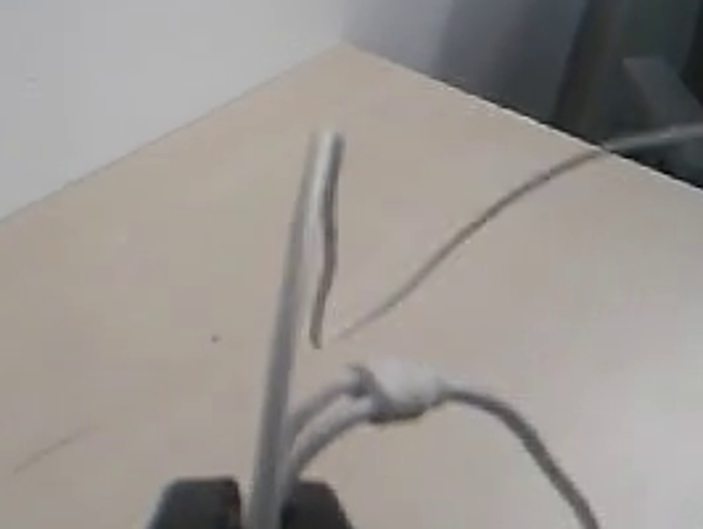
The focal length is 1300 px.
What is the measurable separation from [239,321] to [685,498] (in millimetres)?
225

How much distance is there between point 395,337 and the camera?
665 mm

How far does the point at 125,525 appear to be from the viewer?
0.53 m

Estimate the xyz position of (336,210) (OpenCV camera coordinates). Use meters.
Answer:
(-0.009, -0.032, 0.757)

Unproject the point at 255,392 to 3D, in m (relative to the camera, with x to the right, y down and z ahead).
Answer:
(-0.045, 0.060, 0.610)

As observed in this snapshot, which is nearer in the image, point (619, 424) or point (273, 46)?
point (619, 424)

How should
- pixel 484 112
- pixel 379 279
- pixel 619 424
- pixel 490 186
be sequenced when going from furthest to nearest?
pixel 484 112 > pixel 490 186 > pixel 379 279 > pixel 619 424

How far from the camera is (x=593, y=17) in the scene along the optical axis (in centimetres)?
131.7

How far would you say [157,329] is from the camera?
637 millimetres

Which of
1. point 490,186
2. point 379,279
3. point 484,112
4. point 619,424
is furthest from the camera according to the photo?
point 484,112

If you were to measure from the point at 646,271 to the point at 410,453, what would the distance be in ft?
0.75

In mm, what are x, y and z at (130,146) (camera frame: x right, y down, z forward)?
(-132, -70, 767)

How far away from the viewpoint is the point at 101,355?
2.012 feet

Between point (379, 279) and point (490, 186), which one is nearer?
point (379, 279)

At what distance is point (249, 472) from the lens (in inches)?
22.32

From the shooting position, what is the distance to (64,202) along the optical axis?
2.362 feet

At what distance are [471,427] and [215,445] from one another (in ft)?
0.40

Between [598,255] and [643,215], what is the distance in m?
0.06

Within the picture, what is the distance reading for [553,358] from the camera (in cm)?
67.2

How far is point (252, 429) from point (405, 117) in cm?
34.0

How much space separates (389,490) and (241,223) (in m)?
0.22

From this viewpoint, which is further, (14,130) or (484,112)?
(484,112)

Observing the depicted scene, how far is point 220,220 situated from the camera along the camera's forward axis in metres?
0.73
